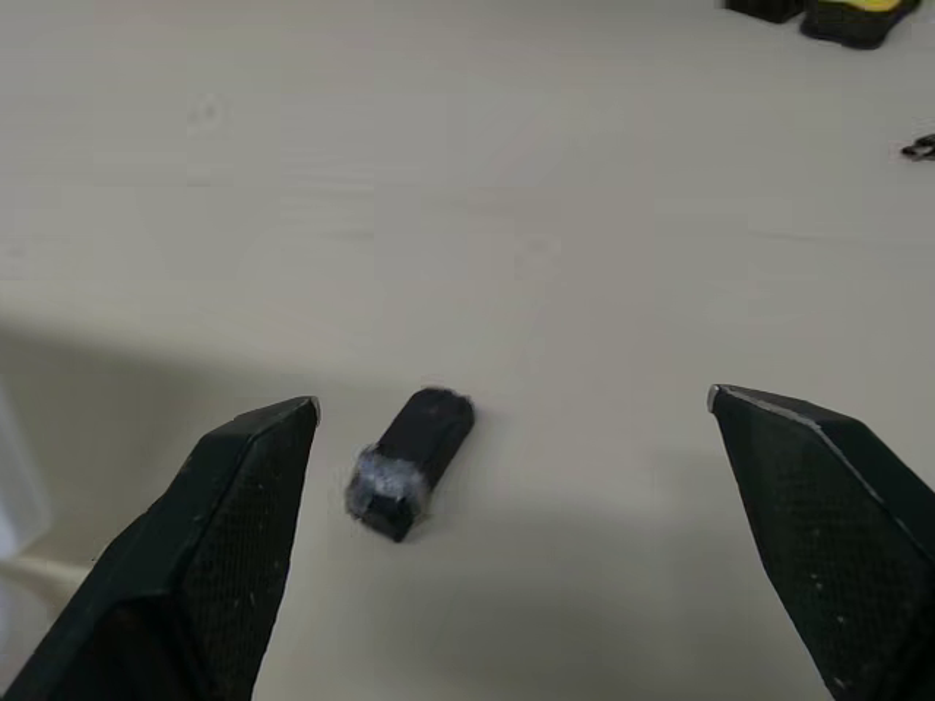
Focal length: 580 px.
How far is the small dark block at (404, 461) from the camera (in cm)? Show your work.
Actual span ≈ 4.2 cm
Edge pixels: (368, 528), (445, 388)
Span in the image = √((445 − 368)² + (528 − 388)²) = 160 px
Depth = focal length × actual span ÷ span in the image = 580 × 4.2 ÷ 160 = 15.2 cm
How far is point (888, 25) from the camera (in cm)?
29.1
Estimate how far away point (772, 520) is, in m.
0.083
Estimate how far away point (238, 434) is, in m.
0.076
